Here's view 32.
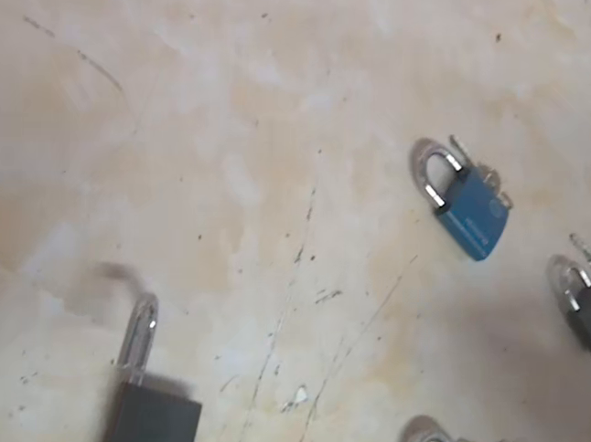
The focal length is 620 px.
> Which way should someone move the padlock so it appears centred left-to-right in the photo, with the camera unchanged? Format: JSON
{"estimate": "left"}
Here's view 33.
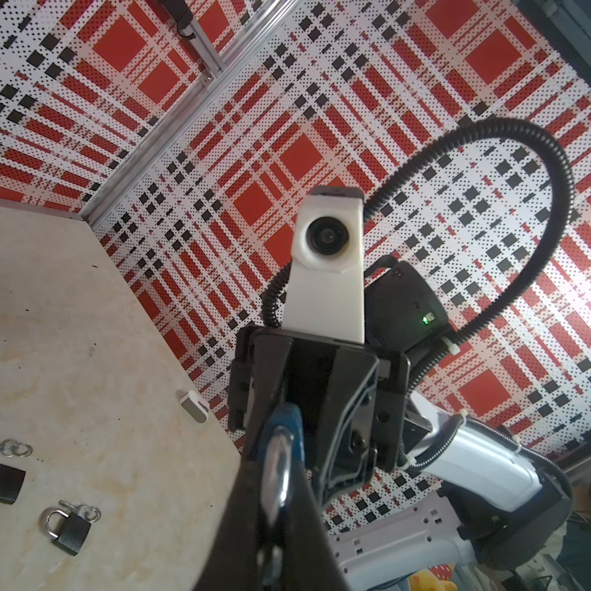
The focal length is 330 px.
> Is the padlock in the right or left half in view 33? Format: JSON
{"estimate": "left"}
